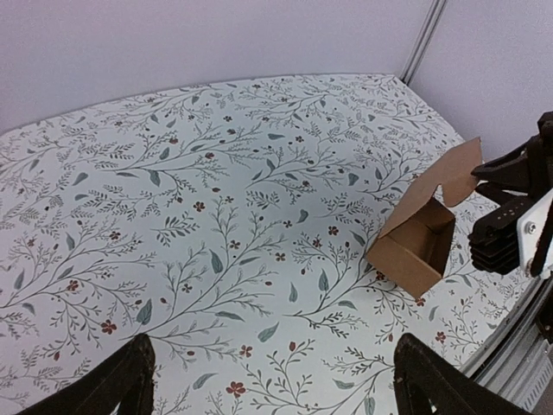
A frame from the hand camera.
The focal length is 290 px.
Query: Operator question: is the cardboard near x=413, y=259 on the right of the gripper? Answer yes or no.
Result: Yes
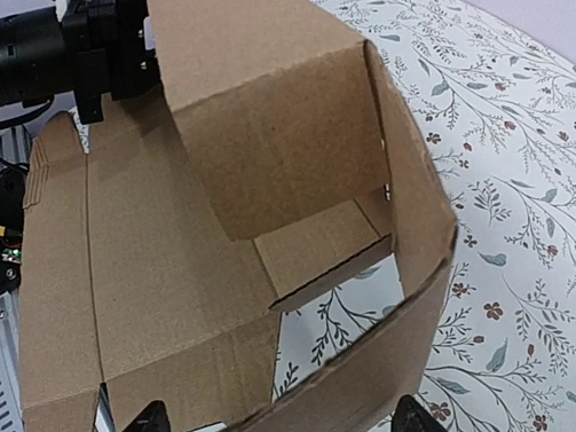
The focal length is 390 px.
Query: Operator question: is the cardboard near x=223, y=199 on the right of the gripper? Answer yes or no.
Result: No
